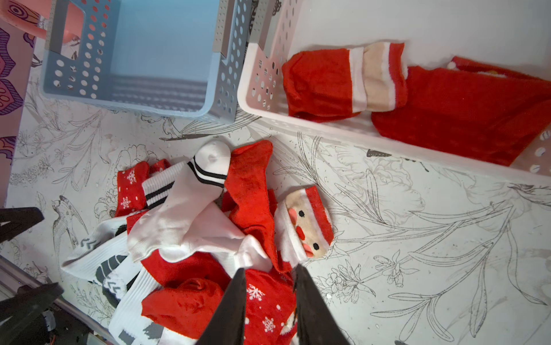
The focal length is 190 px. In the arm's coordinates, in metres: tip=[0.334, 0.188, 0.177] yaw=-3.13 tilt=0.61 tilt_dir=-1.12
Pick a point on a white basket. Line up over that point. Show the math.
White basket: at (494, 31)
Going straight down, the gripper lands at: (304, 225)
Error right in the picture ≈ 0.200 m
Error up in the picture ≈ 0.197 m
Picture right, in the arm's axes = (cos(yaw), sin(yaw)) = (cos(-3.13), sin(-3.13)) = (-1.000, -0.012)
Picture up, in the arm's axes = (-sin(yaw), cos(yaw)) = (0.012, -1.000)
Move = error right × picture right + error up × picture up = 0.200 × (-1.000, -0.012) + 0.197 × (0.012, -1.000) = (-0.198, -0.199) m
New position = tip + move = (0.334, 0.188) + (-0.198, -0.199) = (0.136, -0.011) m
Distance to move = √((-0.198)² + (-0.199)²) = 0.281 m
Lined up before the move (within 0.02 m)? 0.281 ≥ 0.02, so no
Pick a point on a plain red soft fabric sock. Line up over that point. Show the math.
Plain red soft fabric sock: at (473, 115)
Going straight down, the gripper lands at: (304, 225)
Error right in the picture ≈ 0.166 m
Error up in the picture ≈ 0.108 m
Picture right, in the arm's axes = (cos(yaw), sin(yaw)) = (cos(-3.13), sin(-3.13)) = (-1.000, -0.012)
Picture up, in the arm's axes = (-sin(yaw), cos(yaw)) = (0.012, -1.000)
Move = error right × picture right + error up × picture up = 0.166 × (-1.000, -0.012) + 0.108 × (0.012, -1.000) = (-0.165, -0.110) m
New position = tip + move = (0.334, 0.188) + (-0.165, -0.110) = (0.169, 0.078) m
Distance to move = √((-0.165)² + (-0.110)²) = 0.198 m
Lined up before the move (within 0.02 m)? 0.198 ≥ 0.02, so no
